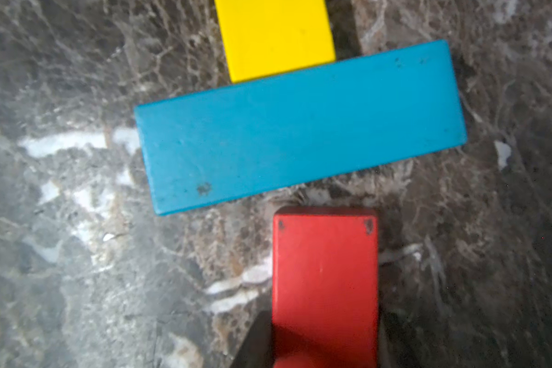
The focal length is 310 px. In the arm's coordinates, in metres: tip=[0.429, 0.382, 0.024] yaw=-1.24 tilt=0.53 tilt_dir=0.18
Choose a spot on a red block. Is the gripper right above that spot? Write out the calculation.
Red block: pixel (324, 287)
Spot straight below the gripper: (321, 327)
Error right in the image: about 0.000 m
Error up in the image: about 0.015 m
Image right, in the arm's axes = (cos(yaw), sin(yaw)) = (cos(-1.24), sin(-1.24)) = (0.325, -0.946)
Image up, in the arm's axes = (-sin(yaw), cos(yaw)) = (0.946, 0.325)
Move = error right * image right + error up * image up = 0.000 * (0.325, -0.946) + 0.015 * (0.946, 0.325) = (0.014, 0.005) m
Goal = tip + move = (0.429, 0.382) + (0.014, 0.005) = (0.443, 0.387) m
Length of the move = sqrt(0.014^2 + 0.005^2) = 0.015 m
Lined up (within 0.02 m)? 0.015 < 0.02, so yes
